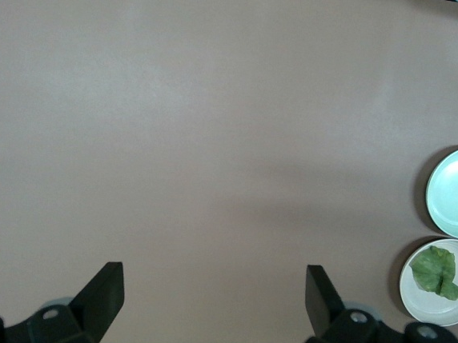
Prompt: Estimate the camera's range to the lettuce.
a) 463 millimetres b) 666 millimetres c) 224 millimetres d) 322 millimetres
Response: b

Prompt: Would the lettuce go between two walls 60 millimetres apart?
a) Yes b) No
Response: b

